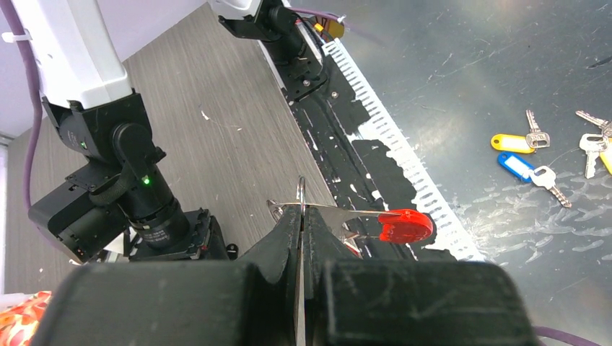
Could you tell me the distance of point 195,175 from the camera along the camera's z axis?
0.55 metres

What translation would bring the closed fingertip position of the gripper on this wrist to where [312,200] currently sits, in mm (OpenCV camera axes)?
(13, 19, 312)

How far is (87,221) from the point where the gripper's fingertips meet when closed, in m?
0.25

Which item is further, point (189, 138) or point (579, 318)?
point (189, 138)

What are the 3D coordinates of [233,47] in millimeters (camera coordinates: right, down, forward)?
(-143, -252, 616)

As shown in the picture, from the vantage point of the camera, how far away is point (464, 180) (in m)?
0.40

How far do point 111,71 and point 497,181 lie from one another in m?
0.43

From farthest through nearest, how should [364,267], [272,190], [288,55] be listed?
[288,55] > [272,190] > [364,267]

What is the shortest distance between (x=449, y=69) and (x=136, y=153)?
41.9 centimetres

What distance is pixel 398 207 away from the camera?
0.41 metres

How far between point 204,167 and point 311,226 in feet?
1.56

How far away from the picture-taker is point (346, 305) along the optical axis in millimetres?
32

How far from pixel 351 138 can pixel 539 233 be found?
260 mm

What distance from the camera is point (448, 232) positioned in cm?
38.4

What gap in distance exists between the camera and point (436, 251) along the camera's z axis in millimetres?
382

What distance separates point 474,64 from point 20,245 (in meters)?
0.93

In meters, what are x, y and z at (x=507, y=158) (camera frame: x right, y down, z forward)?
(0.249, -0.021, 0.381)

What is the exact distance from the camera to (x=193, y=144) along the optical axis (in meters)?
0.58

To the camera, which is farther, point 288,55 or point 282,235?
point 288,55

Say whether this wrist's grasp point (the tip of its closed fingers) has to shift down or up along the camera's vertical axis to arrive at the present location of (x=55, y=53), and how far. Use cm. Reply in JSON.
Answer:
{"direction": "up", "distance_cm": 11.4}

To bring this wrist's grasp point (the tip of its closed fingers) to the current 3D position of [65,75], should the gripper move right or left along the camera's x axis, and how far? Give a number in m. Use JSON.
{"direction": "left", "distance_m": 0.196}

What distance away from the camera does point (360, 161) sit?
45.1 cm

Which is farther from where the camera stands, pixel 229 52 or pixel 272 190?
pixel 229 52

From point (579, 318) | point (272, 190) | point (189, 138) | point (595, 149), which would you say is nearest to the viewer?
point (579, 318)

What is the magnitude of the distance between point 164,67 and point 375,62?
1.514 ft

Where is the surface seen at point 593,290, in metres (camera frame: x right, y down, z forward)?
(0.299, 0.119, 0.321)

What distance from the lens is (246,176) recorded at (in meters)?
0.51
